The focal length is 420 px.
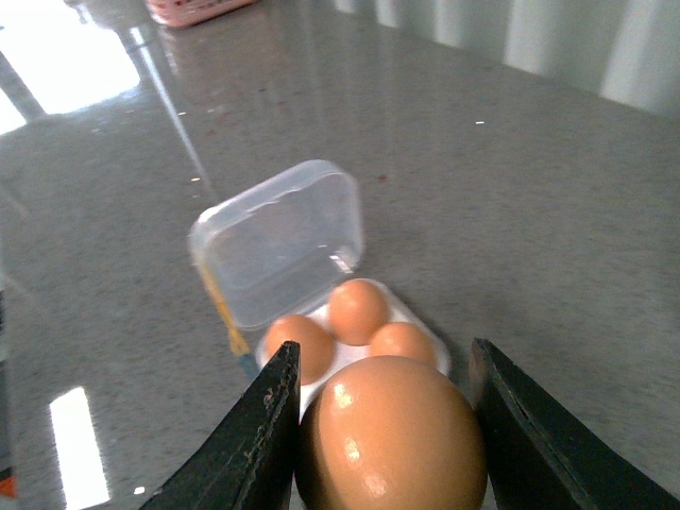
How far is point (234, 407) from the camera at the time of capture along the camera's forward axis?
0.249ft

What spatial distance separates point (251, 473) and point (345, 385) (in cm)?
2.9

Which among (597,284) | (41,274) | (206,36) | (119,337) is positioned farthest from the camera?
(206,36)

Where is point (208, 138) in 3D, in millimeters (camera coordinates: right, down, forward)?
(-176, -162, 559)

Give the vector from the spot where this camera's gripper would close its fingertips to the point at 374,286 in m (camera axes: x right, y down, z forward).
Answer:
(0.015, -0.005, 0.186)

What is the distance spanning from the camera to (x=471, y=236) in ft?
1.217

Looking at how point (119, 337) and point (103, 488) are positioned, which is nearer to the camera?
point (103, 488)

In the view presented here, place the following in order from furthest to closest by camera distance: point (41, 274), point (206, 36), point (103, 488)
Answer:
point (206, 36) → point (41, 274) → point (103, 488)

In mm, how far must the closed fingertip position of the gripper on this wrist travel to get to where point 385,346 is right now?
149

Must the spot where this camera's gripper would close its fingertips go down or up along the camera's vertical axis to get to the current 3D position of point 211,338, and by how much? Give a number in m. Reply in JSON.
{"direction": "down", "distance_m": 0.039}

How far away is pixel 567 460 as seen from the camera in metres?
0.064

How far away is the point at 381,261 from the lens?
14.50 inches

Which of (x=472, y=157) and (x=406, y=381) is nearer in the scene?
(x=406, y=381)

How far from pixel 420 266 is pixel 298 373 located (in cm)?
27.8

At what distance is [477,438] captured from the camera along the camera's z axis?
0.270 ft

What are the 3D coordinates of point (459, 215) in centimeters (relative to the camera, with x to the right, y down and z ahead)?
(11.0, -4.2, 39.3)

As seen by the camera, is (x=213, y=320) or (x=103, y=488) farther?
(x=213, y=320)

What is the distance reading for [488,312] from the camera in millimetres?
314

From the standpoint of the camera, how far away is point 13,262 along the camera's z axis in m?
0.450

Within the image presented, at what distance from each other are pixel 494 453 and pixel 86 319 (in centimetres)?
38.7

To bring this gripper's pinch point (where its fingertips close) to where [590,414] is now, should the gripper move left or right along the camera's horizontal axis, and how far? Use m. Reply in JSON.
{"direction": "right", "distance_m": 0.141}

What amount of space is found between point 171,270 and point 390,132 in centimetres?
29.5

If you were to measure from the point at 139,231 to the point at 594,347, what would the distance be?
1.406 ft

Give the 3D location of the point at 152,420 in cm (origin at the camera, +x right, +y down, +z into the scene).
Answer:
(-13.2, 11.2, 29.4)

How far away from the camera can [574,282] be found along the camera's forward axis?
1.041 ft

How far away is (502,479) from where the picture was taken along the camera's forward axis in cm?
7.6

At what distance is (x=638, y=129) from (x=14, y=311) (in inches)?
25.32
